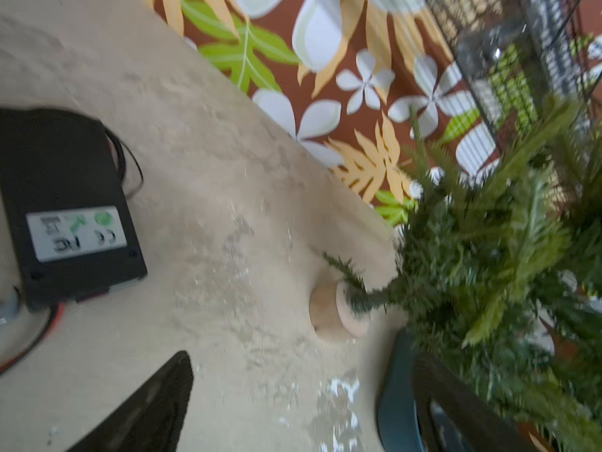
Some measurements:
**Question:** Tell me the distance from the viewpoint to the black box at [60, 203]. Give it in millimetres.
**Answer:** 183 millimetres

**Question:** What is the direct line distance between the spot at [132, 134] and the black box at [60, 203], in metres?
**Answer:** 0.115 metres

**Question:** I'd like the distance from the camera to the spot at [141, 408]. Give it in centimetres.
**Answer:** 6.8 centimetres

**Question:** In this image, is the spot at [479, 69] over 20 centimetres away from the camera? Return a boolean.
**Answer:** true

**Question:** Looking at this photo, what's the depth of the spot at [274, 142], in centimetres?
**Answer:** 45.3 centimetres

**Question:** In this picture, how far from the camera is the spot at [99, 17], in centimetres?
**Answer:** 29.7 centimetres

